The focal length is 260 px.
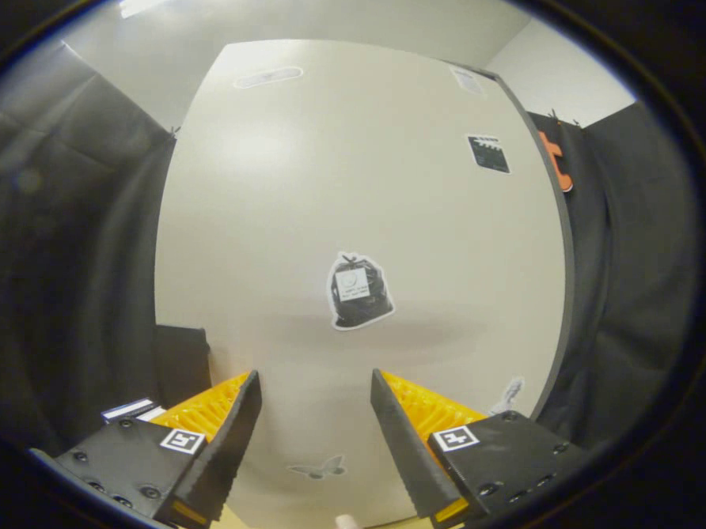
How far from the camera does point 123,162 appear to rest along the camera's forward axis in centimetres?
45.4

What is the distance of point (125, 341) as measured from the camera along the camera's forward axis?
480 millimetres

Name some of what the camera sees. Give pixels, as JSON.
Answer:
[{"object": "sticker", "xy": [358, 291]}, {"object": "pale shoe cabinet door", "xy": [300, 212]}]

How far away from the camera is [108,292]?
45.0 cm

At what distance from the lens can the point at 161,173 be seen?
61.8 cm

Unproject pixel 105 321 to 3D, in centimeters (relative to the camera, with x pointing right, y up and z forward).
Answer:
(-64.3, -17.2, 43.0)

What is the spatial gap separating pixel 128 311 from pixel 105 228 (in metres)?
0.277

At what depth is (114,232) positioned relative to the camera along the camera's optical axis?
47.0 cm

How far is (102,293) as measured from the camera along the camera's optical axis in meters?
0.431

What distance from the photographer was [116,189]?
455 millimetres

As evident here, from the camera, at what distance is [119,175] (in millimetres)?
454

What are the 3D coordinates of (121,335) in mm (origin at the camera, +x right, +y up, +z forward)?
(-628, -226, 473)
